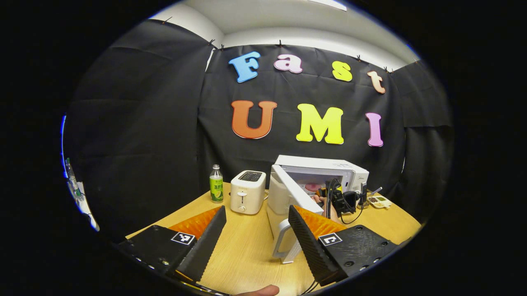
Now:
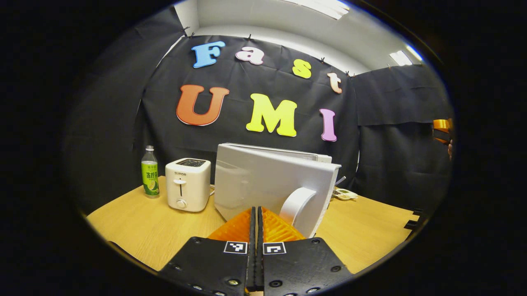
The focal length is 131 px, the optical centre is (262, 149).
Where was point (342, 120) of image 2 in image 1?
[388, 122]
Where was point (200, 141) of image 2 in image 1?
[256, 152]
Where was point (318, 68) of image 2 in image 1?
[358, 68]
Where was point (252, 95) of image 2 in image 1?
[298, 106]
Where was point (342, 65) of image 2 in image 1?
[379, 61]
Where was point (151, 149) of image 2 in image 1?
[217, 167]
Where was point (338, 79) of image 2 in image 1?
[379, 78]
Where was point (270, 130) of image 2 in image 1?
[318, 139]
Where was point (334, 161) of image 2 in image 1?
[379, 166]
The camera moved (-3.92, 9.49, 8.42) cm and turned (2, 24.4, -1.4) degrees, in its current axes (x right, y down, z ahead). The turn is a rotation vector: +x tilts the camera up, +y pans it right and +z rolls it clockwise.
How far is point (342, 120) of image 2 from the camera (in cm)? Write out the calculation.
Match in image 1: (388, 122)
Lens distortion: too large to triangulate
Depth ≈ 99.1 cm
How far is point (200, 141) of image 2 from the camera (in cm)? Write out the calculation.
Match in image 1: (256, 152)
Lens distortion: too large to triangulate
Depth ≈ 67.0 cm
